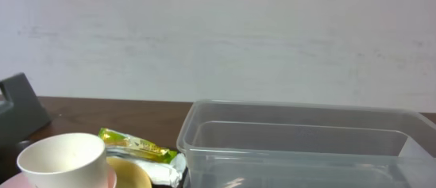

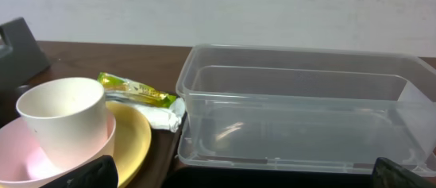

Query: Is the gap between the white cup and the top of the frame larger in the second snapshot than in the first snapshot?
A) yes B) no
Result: B
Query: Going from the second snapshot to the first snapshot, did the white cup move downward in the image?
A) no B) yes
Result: B
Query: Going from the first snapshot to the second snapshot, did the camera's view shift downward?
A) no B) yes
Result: B
